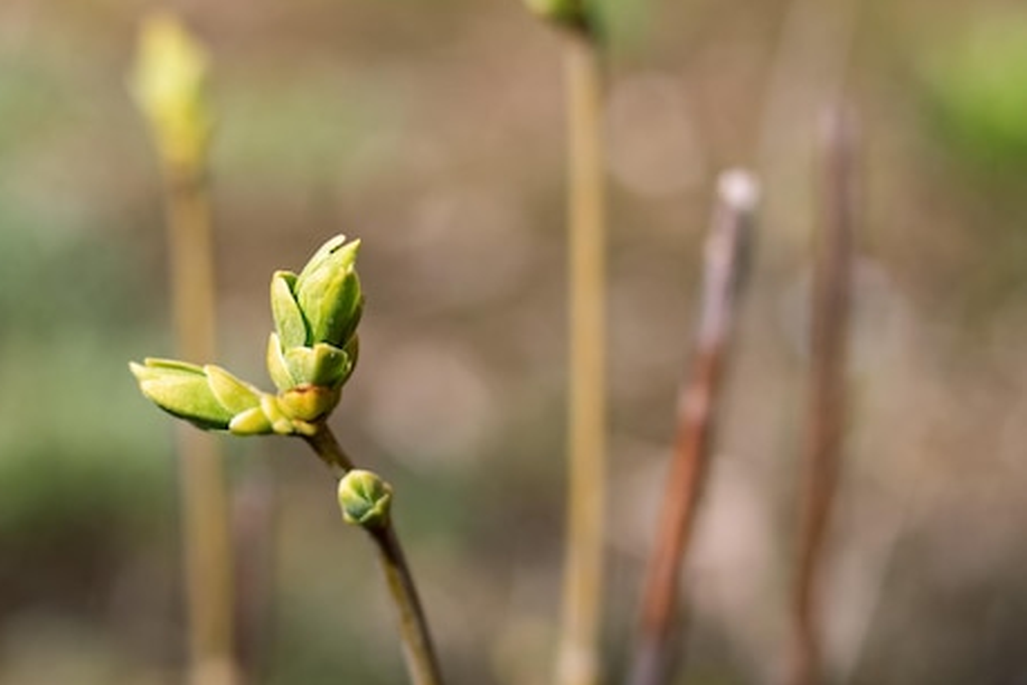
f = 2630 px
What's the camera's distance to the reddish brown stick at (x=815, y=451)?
roughly 0.301 meters
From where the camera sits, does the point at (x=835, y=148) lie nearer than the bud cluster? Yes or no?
no
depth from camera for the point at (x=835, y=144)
roughly 0.297 meters
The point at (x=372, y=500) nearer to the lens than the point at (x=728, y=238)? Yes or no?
yes
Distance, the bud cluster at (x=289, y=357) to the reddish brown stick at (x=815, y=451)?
roughly 0.105 meters
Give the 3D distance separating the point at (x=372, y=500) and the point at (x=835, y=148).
roughly 0.105 meters
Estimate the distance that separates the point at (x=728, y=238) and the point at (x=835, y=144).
roughly 0.026 meters
